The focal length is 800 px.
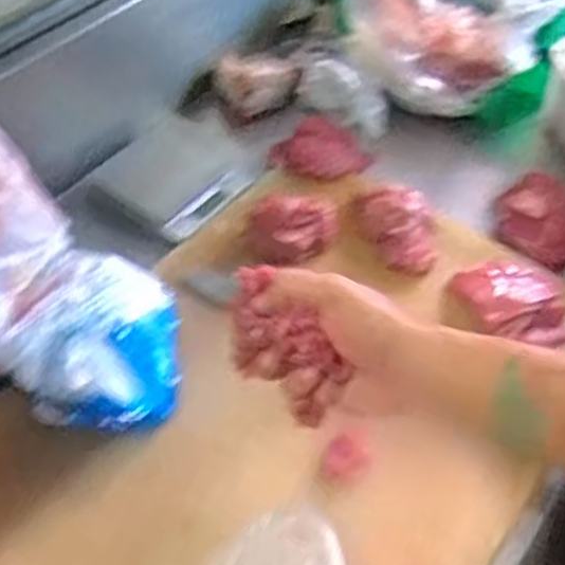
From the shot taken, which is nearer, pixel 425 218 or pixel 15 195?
pixel 15 195

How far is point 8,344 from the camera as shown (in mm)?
610

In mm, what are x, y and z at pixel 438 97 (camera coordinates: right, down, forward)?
(159, -188, 799)

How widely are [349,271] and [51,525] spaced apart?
310 millimetres

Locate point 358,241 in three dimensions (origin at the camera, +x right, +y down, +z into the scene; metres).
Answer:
(0.066, -0.036, 0.691)

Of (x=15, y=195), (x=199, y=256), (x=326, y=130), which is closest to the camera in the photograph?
(x=15, y=195)

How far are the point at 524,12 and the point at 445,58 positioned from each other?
0.118 m

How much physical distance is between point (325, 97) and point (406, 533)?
1.470 feet

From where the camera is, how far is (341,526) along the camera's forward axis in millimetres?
545

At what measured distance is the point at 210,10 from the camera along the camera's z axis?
84.7 centimetres

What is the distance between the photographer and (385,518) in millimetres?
553

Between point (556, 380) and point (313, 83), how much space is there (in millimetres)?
461

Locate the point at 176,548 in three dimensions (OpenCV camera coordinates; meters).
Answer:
(-0.070, 0.175, 0.541)

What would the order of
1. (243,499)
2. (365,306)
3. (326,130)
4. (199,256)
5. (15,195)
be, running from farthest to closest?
(326,130) > (199,256) > (15,195) > (243,499) > (365,306)

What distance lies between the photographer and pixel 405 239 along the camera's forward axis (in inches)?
27.28

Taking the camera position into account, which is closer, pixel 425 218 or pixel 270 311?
pixel 270 311

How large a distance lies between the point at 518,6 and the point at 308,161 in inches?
11.92

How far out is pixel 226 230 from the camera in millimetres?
708

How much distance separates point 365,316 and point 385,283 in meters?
0.213

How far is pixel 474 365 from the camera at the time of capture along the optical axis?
1.546ft

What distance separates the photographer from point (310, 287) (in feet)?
1.602

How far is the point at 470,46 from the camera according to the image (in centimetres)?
83.4

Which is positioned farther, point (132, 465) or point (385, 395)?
point (132, 465)
